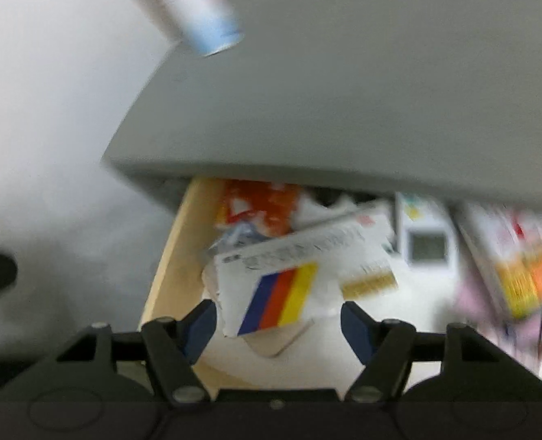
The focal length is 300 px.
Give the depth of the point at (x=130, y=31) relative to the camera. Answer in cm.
The camera's distance to the point at (x=130, y=31) comes out to 31.8 centimetres.
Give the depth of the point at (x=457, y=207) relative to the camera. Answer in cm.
The camera's distance to the point at (x=457, y=207) comes out to 18.4 centimetres.
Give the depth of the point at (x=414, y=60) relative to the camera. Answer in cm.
The camera's distance to the point at (x=414, y=60) comes out to 12.4 centimetres.
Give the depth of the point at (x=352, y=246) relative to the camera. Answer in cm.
The camera's distance to the point at (x=352, y=246) comes out to 22.7 centimetres.
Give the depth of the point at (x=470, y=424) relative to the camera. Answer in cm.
The camera's distance to the point at (x=470, y=424) comes out to 3.9 centimetres.
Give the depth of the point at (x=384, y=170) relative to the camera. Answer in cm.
The camera's distance to the point at (x=384, y=170) comes out to 10.9 centimetres.
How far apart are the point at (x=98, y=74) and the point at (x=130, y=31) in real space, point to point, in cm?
The point at (x=98, y=74) and the point at (x=130, y=31) sit about 7.5 centimetres from each other.
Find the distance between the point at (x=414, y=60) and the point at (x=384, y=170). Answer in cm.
The direct distance between the point at (x=414, y=60) and the point at (x=384, y=170) works out to 6.9 centimetres.
